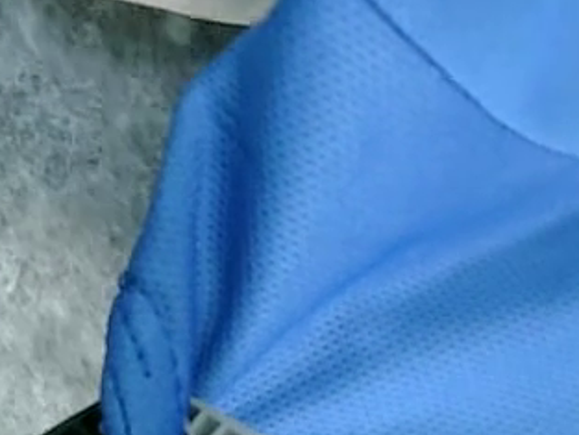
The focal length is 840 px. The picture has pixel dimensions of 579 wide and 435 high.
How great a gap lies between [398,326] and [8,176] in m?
0.070

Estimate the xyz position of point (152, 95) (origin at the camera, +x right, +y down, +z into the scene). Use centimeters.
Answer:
(-2.3, -2.0, 13.9)

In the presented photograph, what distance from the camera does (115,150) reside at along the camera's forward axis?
141mm

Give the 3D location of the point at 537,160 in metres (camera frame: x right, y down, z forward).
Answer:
(0.037, -0.008, 0.136)

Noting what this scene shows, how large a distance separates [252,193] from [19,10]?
4.9cm

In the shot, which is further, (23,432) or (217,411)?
(23,432)

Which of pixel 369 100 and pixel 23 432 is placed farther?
pixel 23 432

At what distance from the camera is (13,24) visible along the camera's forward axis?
0.132 meters

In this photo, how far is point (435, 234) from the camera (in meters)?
0.134

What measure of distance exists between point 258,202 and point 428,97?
0.093 ft

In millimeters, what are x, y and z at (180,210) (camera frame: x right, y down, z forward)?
(-16, -1, 121)

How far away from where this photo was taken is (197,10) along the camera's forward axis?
133mm

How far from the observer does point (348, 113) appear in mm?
120

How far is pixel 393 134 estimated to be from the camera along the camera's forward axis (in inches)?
4.87

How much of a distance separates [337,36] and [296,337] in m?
0.044

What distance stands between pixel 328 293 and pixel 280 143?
2.5cm

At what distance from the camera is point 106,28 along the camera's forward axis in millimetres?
134

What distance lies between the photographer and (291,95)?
4.66 inches

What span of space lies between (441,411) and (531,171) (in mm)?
40

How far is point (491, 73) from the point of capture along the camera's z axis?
128 millimetres
